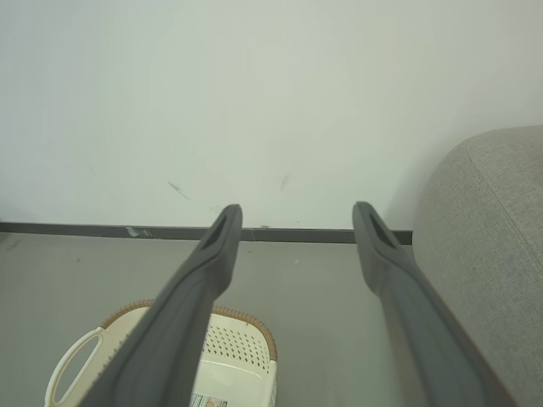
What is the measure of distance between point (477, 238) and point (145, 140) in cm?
57.2

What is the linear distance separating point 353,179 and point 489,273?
307 mm

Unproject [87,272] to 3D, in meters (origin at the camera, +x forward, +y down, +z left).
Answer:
(0.731, 0.176, 0.470)

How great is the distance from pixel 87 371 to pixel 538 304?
533 mm

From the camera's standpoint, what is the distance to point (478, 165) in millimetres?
319

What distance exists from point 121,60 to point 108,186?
328 millimetres

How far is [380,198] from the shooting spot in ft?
1.83

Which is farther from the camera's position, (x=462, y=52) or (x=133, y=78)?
(x=133, y=78)

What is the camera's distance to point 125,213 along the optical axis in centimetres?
74.4

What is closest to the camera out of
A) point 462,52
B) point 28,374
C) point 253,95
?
point 462,52

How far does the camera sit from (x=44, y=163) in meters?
0.68

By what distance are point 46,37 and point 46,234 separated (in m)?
0.64

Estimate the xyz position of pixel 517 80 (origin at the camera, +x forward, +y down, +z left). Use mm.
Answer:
(366, -170, -339)

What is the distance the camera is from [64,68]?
0.50 meters

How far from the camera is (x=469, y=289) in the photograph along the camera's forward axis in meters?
0.28

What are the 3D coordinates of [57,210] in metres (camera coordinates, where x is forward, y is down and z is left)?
(0.793, 0.020, 0.593)

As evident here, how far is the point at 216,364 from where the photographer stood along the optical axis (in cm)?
49.9

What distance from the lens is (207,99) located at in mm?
486

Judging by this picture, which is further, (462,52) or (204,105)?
(204,105)

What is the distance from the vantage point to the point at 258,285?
0.62 meters

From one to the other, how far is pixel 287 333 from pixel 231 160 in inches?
13.80

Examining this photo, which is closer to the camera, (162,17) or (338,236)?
(162,17)

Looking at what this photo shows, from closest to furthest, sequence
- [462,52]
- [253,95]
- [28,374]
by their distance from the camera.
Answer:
[462,52], [253,95], [28,374]
